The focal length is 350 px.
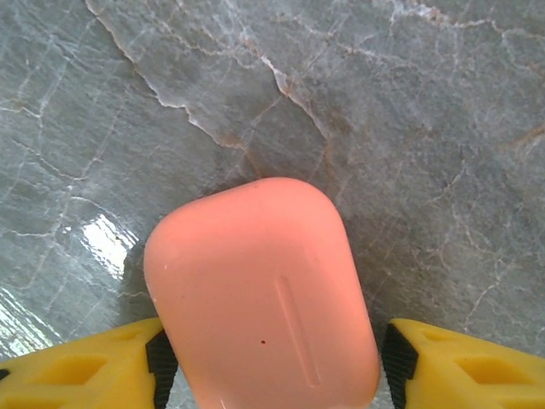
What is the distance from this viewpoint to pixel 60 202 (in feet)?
0.288

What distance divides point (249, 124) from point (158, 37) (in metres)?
0.028

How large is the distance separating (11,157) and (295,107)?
0.232 ft

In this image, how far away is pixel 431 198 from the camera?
84 millimetres

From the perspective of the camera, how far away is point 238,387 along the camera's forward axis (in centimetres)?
7.7

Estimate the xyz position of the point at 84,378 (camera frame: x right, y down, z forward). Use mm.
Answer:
(-40, 37, 74)

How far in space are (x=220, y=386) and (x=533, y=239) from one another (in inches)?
3.31

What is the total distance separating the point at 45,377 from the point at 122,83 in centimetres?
6.3

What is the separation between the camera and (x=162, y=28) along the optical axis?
3.06 inches

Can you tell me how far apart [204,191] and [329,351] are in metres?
0.047

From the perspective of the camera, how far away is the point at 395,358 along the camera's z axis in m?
0.086

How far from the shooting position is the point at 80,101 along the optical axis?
0.269 feet

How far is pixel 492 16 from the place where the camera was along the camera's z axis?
7.5cm

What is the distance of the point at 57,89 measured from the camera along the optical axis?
0.082 m

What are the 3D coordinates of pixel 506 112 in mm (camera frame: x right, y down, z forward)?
(55, -21, 79)

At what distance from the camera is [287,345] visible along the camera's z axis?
0.244 ft

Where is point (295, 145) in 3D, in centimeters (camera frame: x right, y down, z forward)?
(0.6, -1.4, 8.2)

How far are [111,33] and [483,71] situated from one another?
3.34 inches
